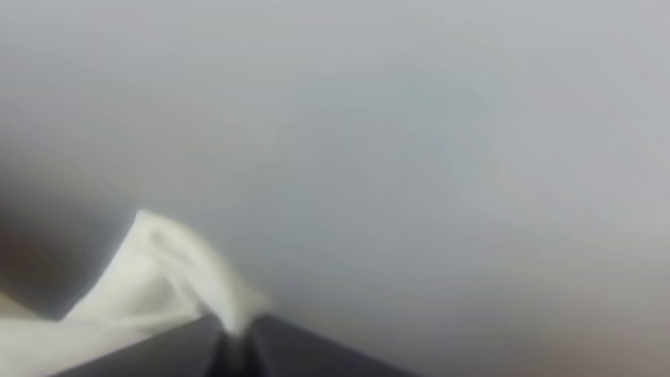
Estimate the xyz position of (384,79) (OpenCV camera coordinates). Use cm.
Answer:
(2.2, -4.6, 23.7)

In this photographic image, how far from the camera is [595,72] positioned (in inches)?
8.53

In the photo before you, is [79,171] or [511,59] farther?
[79,171]

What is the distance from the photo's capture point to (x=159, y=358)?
0.07 meters

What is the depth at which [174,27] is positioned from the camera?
0.783 feet

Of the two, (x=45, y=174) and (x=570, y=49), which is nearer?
(x=570, y=49)

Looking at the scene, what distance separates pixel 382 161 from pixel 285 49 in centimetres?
6.7

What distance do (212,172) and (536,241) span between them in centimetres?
16.6

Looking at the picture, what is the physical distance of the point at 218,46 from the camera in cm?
24.0

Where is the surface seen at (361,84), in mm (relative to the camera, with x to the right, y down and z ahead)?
(12, -44, 239)

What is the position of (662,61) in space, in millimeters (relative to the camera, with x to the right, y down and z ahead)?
(142, -52, 207)

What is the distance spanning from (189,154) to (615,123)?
0.670 feet

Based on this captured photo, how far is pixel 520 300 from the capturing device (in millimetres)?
289

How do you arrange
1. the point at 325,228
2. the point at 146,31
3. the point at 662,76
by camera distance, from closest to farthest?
the point at 662,76, the point at 146,31, the point at 325,228

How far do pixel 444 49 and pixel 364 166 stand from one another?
0.07 m

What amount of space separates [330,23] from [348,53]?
1.5cm

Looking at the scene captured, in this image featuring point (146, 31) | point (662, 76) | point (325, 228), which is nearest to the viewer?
point (662, 76)

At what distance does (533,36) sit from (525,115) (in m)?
0.04

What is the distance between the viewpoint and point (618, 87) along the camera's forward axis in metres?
0.22

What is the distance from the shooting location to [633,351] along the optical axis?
0.977 ft

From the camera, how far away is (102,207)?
304 mm

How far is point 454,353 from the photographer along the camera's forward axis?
1.042 ft

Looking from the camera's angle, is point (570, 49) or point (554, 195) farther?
point (554, 195)
